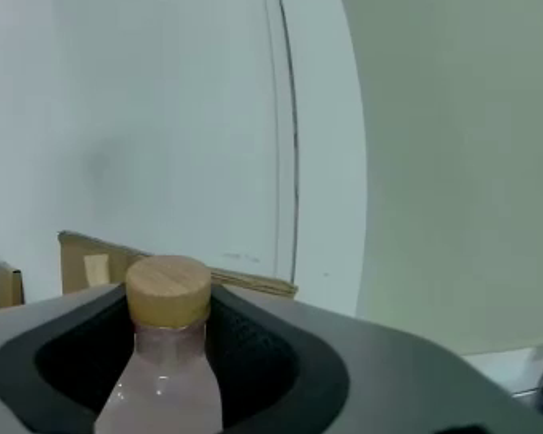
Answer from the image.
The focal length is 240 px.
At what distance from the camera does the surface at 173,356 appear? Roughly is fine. Roughly 0.10 meters from the viewpoint.
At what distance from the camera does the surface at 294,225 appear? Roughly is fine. Roughly 0.38 meters from the viewpoint.
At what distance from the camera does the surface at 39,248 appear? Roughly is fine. Roughly 0.55 meters from the viewpoint.
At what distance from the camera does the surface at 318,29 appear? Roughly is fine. Roughly 0.32 meters from the viewpoint.
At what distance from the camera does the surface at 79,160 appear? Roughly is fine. Roughly 0.47 meters from the viewpoint.
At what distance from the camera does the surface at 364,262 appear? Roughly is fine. Roughly 0.36 meters from the viewpoint.
